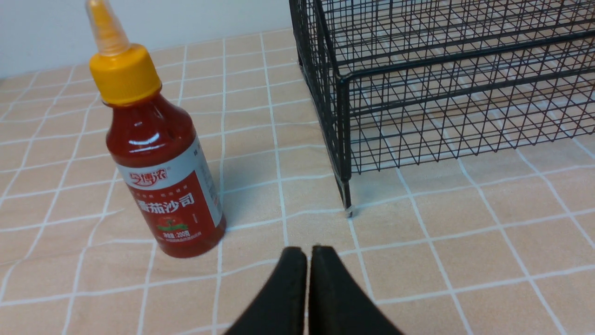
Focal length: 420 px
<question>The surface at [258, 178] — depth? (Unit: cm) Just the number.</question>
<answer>35.7</answer>
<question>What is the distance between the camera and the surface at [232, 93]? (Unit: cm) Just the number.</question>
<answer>46.4</answer>
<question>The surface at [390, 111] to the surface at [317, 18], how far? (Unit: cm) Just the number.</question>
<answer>17.7</answer>
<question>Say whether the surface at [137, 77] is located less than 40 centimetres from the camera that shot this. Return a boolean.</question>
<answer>True</answer>
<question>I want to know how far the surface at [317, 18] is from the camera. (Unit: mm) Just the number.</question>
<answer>249</answer>
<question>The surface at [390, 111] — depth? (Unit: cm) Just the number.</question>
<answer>40.5</answer>
